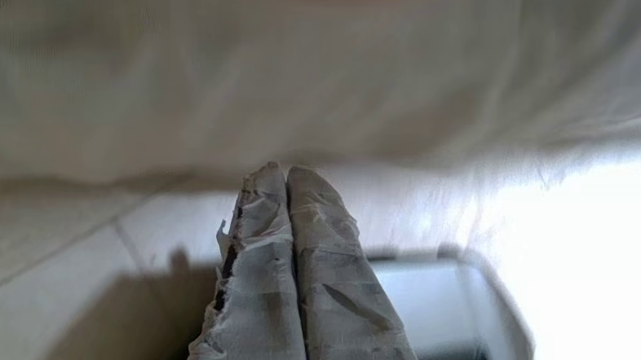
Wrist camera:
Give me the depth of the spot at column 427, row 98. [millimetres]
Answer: That's 298 millimetres.
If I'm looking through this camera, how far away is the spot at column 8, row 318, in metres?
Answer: Roughly 0.552 metres from the viewpoint.
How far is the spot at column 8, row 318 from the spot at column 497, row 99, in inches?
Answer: My estimate is 21.5 inches.
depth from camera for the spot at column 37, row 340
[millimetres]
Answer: Roughly 567 millimetres.
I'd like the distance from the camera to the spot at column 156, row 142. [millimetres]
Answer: Around 242 millimetres.
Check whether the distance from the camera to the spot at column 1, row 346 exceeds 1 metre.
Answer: No.
